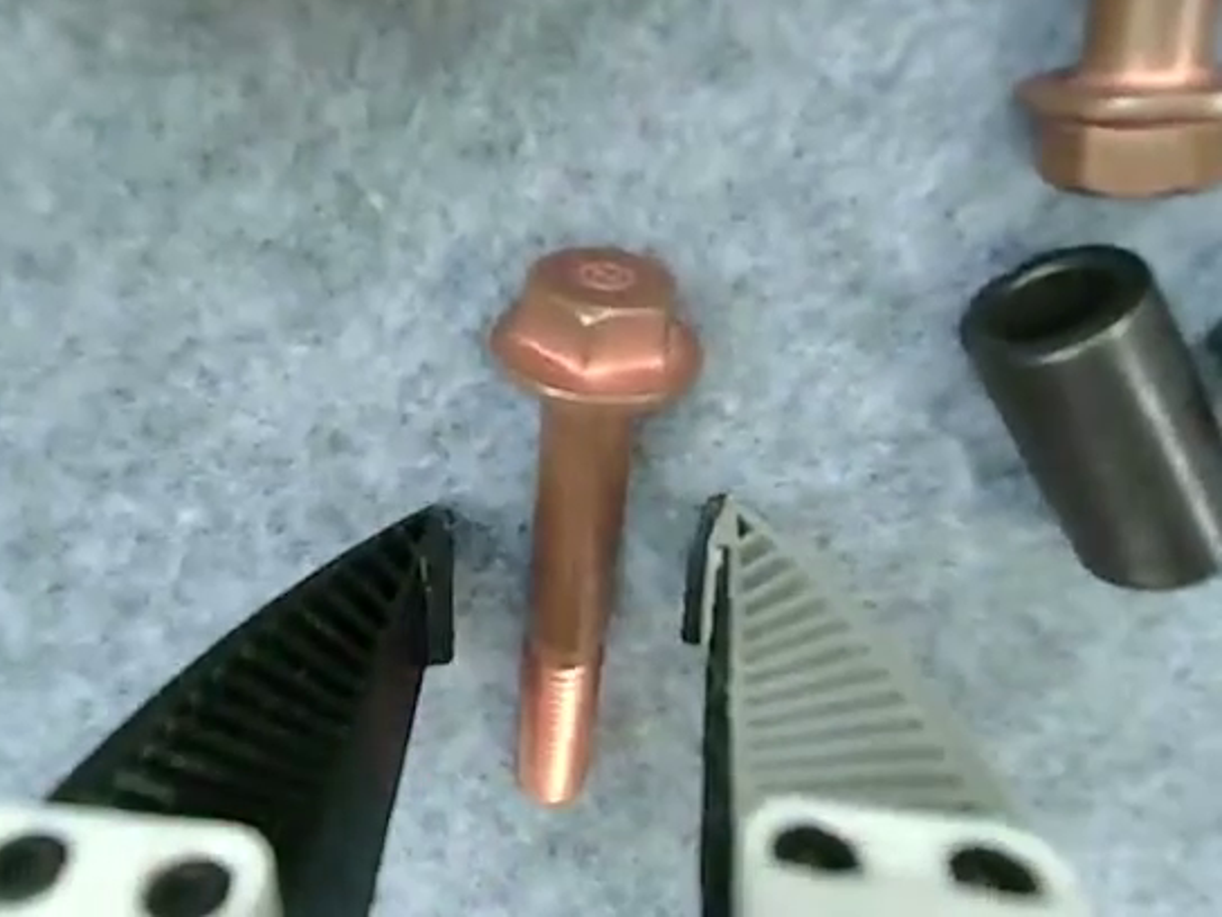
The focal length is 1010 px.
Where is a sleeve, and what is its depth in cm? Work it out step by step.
Position in the image: (1099, 412)
Edge pixels: (1029, 258), (1203, 578)
Apparent size = sqrt((1203 - 1029)^2 + (578 - 258)^2) = 364 px
Physical size ≈ 3.8 cm
Distance = focal length * physical size / apparent size = 1010 * 3.8 / 364 = 10.5 cm
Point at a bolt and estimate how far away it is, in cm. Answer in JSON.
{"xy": [587, 425], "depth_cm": 10.5}
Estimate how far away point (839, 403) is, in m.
0.11
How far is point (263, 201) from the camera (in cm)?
10.1
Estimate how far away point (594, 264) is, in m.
0.10
